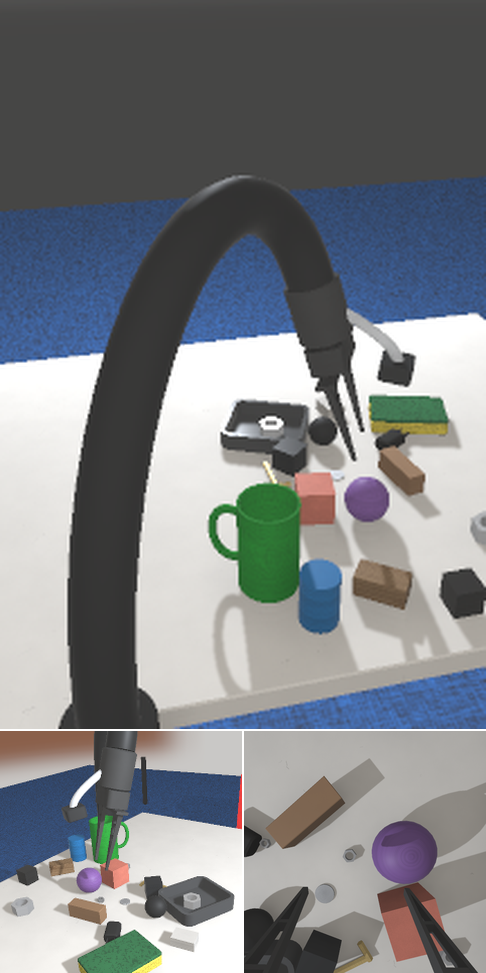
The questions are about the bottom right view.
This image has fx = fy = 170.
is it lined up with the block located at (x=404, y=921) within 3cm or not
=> no
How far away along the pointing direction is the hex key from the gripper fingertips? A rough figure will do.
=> 4cm
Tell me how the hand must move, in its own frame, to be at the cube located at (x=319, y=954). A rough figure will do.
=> left: 4cm, then down: 9cm, then forward: 2cm
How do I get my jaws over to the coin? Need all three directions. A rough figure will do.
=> left: 3cm, then down: 5cm, then forward: 7cm
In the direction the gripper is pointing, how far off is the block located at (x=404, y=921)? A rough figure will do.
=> 2cm
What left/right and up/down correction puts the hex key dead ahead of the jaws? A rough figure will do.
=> right: 0cm, then down: 13cm
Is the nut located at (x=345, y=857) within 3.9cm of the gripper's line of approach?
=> yes
